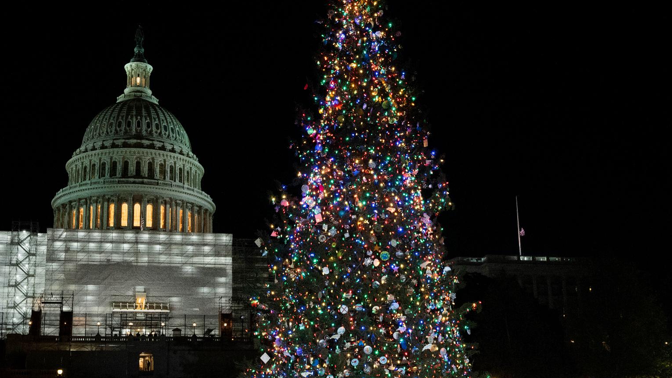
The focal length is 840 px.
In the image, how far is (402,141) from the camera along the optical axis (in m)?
17.5

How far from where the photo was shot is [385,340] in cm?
1648

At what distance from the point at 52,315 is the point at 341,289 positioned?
65319mm

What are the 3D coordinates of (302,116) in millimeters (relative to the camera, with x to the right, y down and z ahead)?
(-728, -1556, 18069)

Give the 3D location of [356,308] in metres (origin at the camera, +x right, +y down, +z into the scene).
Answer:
(0.40, 2.34, 16.49)

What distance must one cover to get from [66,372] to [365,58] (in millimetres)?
39014

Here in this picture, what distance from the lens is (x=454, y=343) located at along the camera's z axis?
57.3ft

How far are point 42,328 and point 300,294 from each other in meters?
59.2

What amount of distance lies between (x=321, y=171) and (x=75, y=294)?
67.2 metres

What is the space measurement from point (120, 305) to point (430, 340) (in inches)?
2626

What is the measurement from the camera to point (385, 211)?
55.6ft

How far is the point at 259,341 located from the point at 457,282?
4421 mm

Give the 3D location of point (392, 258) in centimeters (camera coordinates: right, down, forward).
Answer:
(113, 137, 1678)

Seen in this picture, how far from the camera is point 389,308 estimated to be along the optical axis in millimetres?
16738

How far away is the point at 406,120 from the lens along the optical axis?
1789cm

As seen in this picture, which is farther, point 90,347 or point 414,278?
point 90,347

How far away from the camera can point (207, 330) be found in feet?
204

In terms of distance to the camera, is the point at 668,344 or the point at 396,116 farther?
the point at 668,344

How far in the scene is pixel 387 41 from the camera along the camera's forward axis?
18532 mm

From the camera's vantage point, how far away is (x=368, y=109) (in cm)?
1768
